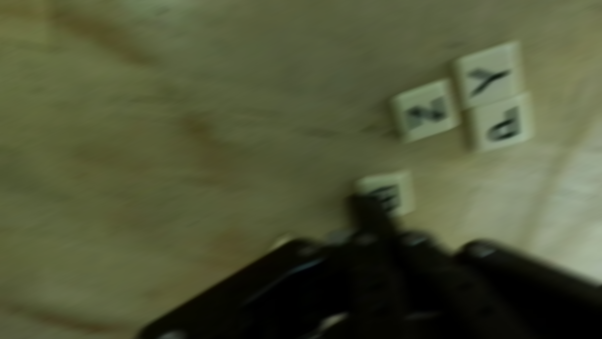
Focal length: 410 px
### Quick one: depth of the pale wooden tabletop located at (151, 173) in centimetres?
17.8 centimeters

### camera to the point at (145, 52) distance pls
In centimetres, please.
15.4 centimeters

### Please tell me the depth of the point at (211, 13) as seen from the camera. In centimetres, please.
14.6 centimeters

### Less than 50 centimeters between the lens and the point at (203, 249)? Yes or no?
yes

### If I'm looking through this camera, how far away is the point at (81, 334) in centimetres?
23.0 centimeters

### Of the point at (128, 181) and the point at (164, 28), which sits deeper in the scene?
the point at (128, 181)

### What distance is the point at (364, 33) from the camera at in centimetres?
14.5 centimeters

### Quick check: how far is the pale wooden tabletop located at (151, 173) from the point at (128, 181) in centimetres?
1.2 centimeters

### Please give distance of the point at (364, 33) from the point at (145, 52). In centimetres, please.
8.1 centimeters

